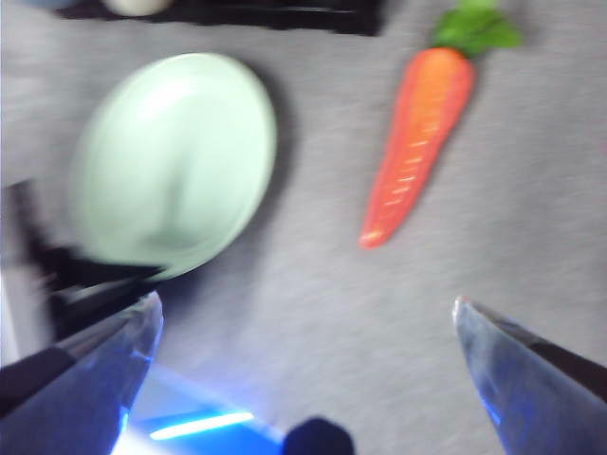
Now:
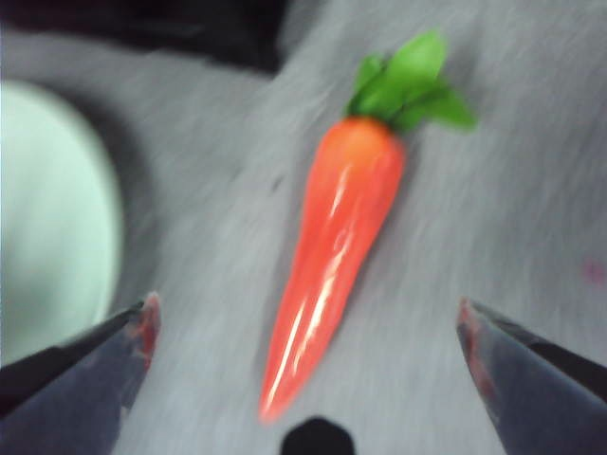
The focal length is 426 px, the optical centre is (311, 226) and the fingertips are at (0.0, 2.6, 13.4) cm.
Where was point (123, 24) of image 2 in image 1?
[273, 9]
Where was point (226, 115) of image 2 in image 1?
[343, 64]
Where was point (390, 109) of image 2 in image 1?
[462, 39]
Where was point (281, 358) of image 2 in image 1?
[378, 209]
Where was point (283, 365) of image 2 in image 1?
[379, 213]
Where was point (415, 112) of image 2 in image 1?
[481, 40]
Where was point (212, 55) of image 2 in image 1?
[333, 26]
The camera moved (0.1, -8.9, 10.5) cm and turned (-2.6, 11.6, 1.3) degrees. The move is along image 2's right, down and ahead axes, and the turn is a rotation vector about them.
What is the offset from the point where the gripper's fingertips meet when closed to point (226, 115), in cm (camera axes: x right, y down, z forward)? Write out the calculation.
Match in image 1: (343, 64)
Lens distortion: small
With the camera's turn undone = (343, 64) rotated by (2.6, -11.6, -1.3) degrees = (252, 41)
Shift in y = 41 − 115 = -74 px
Pixels from centre = 41 − 226 = -185 px
Depth = (focal length × move down − pixels from centre × move ahead) / shift = (426 × (-8.9) − (-185) × 10.5) / (-74) = (-3791.4 − (-1942.5)) / (-74) = -1848.9 / (-74) = 25.0 cm
Right of the camera = (x − centre x) × depth / focal length = (226 − 311) × 25.0 / 426 = -5.0 cm
Down from the camera = (y − centre y) × depth / focal length = (115 − 226) × 25.0 / 426 = -6.5 cm
From the fingertips = (right, down, depth) − fingertips = (-5.0, -6.5, 25.0) − (0.0, 2.6, 13.4) = (-5.0, -9.1, 11.6) cm
If I closed now, would that point be between the fingertips? no
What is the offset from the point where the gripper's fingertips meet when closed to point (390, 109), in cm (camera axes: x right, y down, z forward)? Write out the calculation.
Match in image 1: (462, 39)
Lens distortion: small
With the camera's turn undone = (462, 39) rotated by (2.6, -11.6, -1.3) degrees = (368, 23)
Shift in y = 23 − 109 = -86 px
Pixels from centre = 23 − 226 = -203 px
Depth = (focal length × move down − pixels from centre × move ahead) / shift = (426 × (-8.9) − (-203) × 10.5) / (-86) = (-3791.4 − (-2131.5)) / (-86) = -1659.9 / (-86) = 19.3 cm
Right of the camera = (x − centre x) × depth / focal length = (390 − 311) × 19.3 / 426 = 3.6 cm
Down from the camera = (y − centre y) × depth / focal length = (109 − 226) × 19.3 / 426 = -5.3 cm
From the fingertips = (right, down, depth) − fingertips = (3.6, -5.3, 19.3) − (0.0, 2.6, 13.4) = (3.6, -7.9, 5.9) cm
If I closed now, would that point be between the fingertips? no
